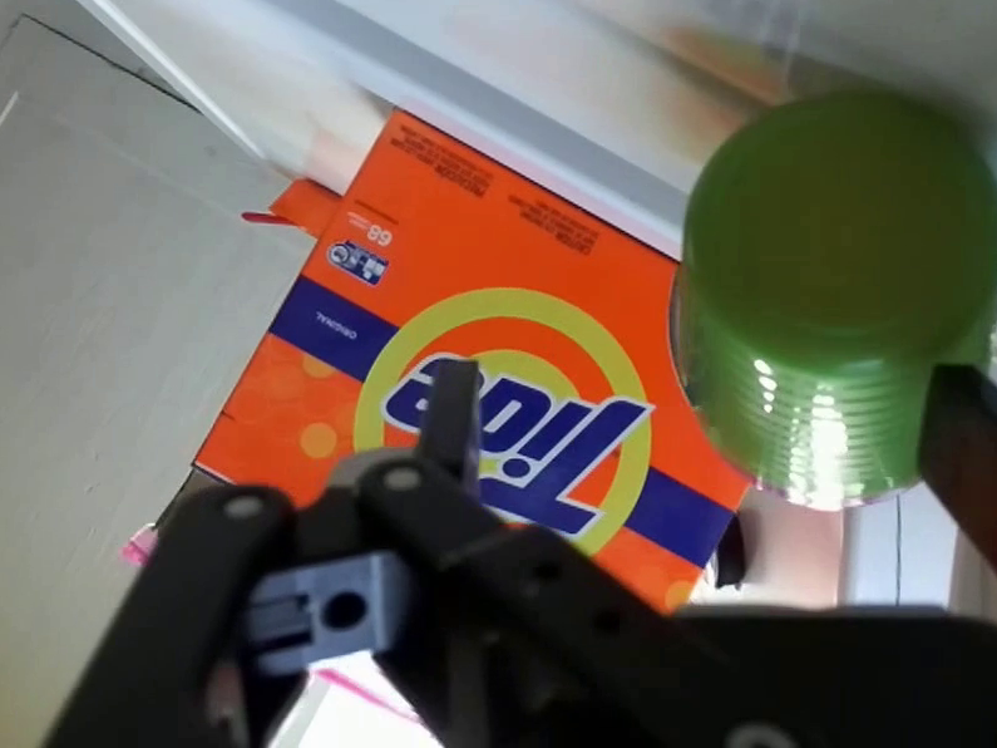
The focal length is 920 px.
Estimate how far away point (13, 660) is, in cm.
133.2
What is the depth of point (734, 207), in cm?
17.3
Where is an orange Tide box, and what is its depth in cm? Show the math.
Position in the image: (470, 247)
Edge pixels: (292, 285), (724, 522)
Span in the image = √((724 - 292)² + (522 - 285)²) = 493 px
Real span ≈ 22.0 cm
Distance from the camera = focal length × real span / span in the image = 920 × 22.0 / 493 = 41.1 cm
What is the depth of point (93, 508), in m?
1.343
